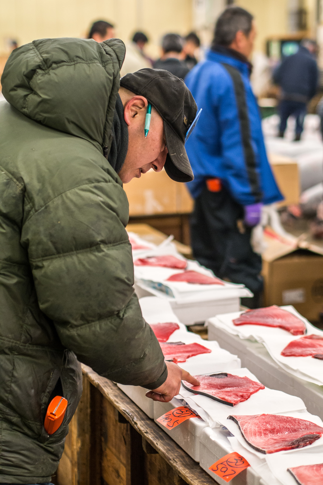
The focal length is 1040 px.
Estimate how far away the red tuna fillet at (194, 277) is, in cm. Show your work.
Opposite edges: (168, 277), (223, 283)
Physical span ~ 15.7 cm
Span in pixels = sqrt((223 - 168)**2 + (283 - 277)**2) = 55 px
Depth = focal length * physical span / span in pixels = 1040 * 15.7 / 55 = 296.9 cm
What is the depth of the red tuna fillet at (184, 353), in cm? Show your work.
Opposite edges: (162, 351), (210, 352)
Physical span ~ 11.6 cm
Span in pixels = sqrt((210 - 162)**2 + (352 - 351)**2) = 48 px
Depth = focal length * physical span / span in pixels = 1040 * 11.6 / 48 = 251.3 cm
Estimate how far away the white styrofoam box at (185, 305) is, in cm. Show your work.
Opposite edges: (133, 285), (245, 295)
Physical span ~ 30.9 cm
Span in pixels = sqrt((245 - 133)**2 + (295 - 285)**2) = 112 px
Depth = focal length * physical span / span in pixels = 1040 * 30.9 / 112 = 286.9 cm
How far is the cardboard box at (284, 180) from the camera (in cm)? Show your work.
Opposite edges: (279, 155), (288, 205)
Physical span ~ 25.7 cm
Span in pixels = sqrt((288 - 279)**2 + (205 - 155)**2) = 51 px
Depth = focal length * physical span / span in pixels = 1040 * 25.7 / 51 = 524.1 cm
